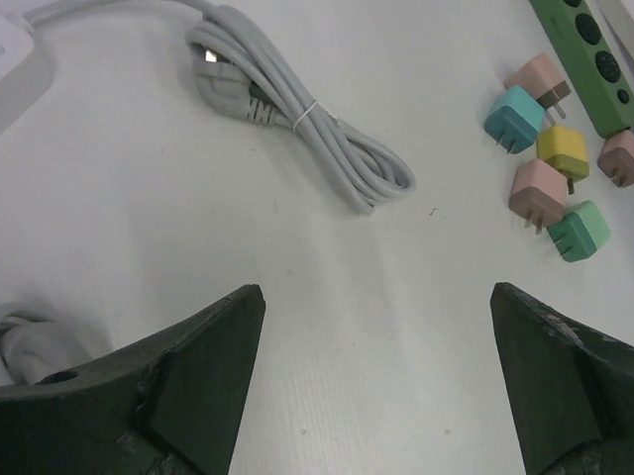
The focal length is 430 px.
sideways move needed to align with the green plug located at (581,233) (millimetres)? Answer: right 175
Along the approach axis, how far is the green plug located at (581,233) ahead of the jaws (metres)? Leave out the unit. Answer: 0.157
